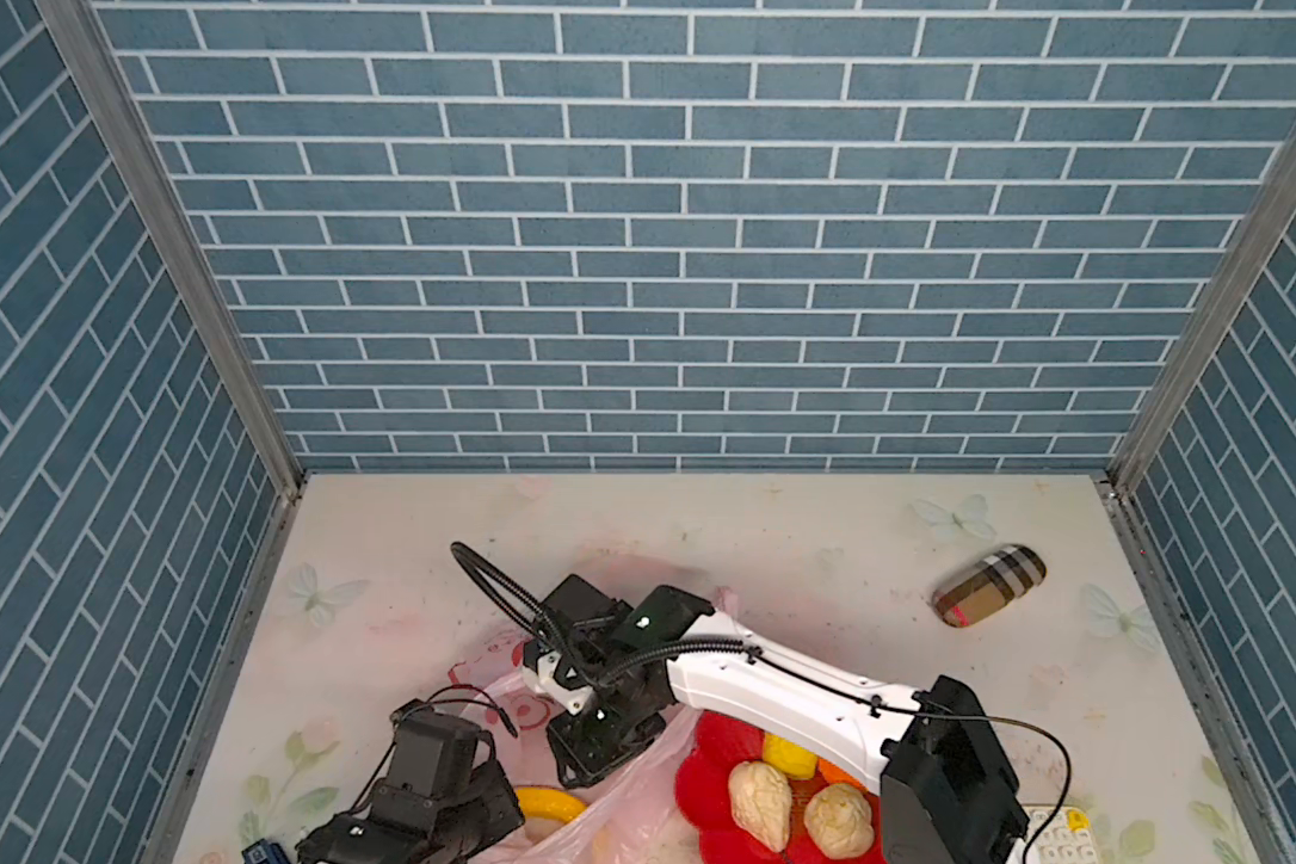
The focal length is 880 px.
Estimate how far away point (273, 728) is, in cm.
98.7
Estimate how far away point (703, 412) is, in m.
1.185
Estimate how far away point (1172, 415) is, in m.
1.173
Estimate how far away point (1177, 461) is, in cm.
116.3
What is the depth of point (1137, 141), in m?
0.912
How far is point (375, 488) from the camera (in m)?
1.232
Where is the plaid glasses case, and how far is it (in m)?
(1010, 571), 1.092 m
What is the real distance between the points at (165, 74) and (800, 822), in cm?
97.1
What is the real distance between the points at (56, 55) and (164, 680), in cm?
62.2
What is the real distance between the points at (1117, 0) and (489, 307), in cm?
71.5
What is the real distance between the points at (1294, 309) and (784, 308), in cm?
54.8
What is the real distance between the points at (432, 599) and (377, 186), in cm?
47.7
